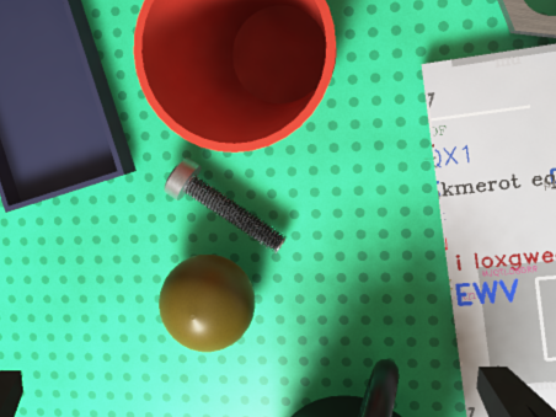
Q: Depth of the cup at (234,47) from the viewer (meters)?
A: ~0.346m
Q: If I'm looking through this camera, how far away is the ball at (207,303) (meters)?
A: ~0.328m
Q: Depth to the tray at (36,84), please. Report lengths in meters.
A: ~0.368m
